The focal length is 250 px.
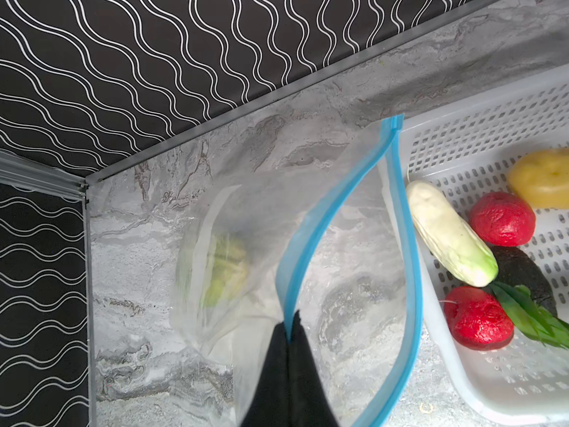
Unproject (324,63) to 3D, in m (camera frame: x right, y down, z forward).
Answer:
(0.074, -0.258, 0.435)

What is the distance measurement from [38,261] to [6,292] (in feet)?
0.20

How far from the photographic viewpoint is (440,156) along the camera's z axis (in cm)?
30.9

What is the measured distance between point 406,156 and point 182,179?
1.210 ft

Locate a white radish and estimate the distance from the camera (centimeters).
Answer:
(448,236), 27.6 centimeters

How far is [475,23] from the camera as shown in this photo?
363 mm

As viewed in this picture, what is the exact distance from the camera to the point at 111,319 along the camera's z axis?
43.2cm

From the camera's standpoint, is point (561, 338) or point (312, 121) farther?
point (312, 121)

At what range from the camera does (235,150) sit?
0.43m

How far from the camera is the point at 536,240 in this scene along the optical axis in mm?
294

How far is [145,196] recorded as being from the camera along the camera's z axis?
463mm

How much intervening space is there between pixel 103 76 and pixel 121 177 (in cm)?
18.3

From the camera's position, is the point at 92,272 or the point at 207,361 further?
the point at 92,272

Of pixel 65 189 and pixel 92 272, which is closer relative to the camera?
pixel 92 272

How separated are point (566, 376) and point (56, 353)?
674 millimetres

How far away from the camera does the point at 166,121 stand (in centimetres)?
46.5

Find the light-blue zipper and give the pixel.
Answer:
[326, 220]

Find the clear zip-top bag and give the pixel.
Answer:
(250, 240)

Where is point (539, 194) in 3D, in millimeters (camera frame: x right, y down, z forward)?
(285, -20, 264)

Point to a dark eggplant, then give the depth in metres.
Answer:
(525,273), 0.254 metres

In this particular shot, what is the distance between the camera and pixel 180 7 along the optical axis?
305 mm
